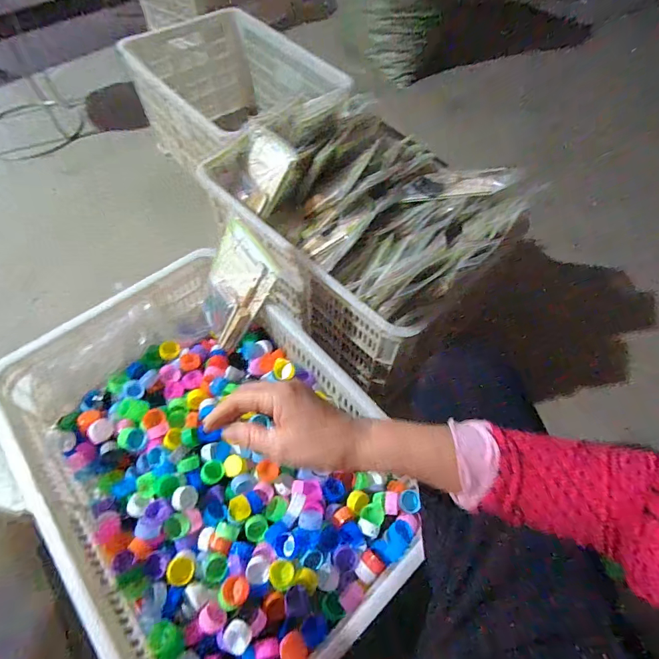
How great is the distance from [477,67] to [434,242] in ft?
3.638

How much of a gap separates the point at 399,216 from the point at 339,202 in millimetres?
118

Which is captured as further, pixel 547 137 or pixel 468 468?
pixel 547 137

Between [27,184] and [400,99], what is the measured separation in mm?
1448

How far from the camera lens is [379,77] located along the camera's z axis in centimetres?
185.8

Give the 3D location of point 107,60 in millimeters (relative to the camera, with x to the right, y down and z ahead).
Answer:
(-827, -1005, 1457)

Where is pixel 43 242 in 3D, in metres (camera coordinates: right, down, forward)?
(-1.009, -0.306, 1.378)

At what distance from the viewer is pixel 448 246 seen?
0.626 meters

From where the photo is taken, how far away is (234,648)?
48.1 cm

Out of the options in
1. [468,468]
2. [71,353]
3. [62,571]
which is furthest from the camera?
[71,353]

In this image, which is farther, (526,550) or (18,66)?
(18,66)

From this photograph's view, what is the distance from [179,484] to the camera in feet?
1.884

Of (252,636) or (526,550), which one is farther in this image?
(252,636)

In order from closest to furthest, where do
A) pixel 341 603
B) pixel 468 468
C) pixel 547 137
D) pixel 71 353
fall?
pixel 468 468, pixel 341 603, pixel 71 353, pixel 547 137

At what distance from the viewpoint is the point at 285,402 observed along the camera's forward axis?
1.030 feet

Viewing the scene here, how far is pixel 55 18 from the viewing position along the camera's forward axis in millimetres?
1278

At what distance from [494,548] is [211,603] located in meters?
0.365

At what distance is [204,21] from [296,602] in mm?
1537

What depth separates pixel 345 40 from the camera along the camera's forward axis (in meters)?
1.807

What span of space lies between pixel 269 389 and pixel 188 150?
3.399 feet

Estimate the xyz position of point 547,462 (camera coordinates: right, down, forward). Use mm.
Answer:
(164, 100, 294)

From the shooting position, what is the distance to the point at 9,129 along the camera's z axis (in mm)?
1264

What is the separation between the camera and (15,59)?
1.236m
